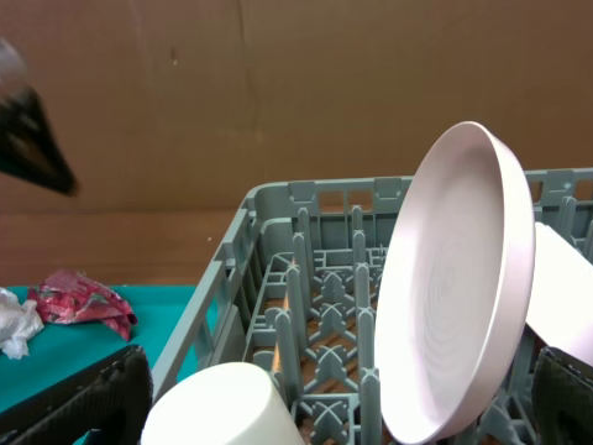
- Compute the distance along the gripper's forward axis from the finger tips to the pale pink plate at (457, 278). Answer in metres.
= 0.143
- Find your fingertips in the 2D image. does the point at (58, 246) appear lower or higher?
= higher
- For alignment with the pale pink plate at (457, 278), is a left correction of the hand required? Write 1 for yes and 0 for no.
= 0
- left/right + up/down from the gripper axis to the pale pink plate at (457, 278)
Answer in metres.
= right by 0.073, down by 0.067
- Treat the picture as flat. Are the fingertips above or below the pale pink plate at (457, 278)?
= below
